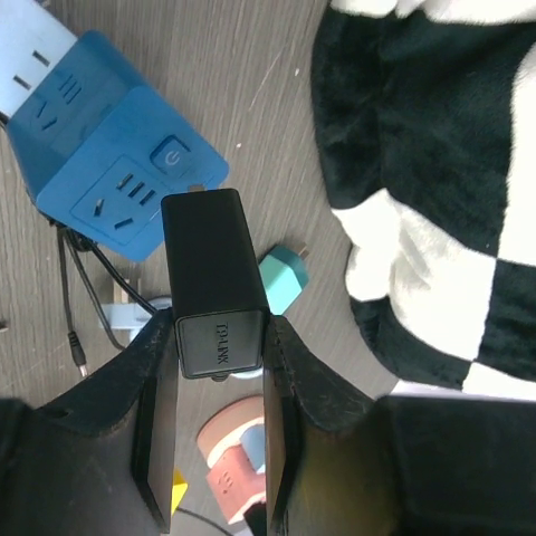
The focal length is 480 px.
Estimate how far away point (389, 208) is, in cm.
37.2
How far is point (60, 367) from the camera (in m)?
0.363
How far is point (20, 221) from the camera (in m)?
0.268
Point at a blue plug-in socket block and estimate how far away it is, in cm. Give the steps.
Pixel: (112, 153)
Endpoints: (46, 215), (162, 98)
Span in the image = sqrt((162 - 46)^2 + (215 - 98)^2) = 165 px
Actual span ≈ 5.9 cm
Distance from the camera = focal length * actual span / span in the image = 480 * 5.9 / 165 = 17.2 cm
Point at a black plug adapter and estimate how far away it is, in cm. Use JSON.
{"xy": [220, 302], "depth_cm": 12.6}
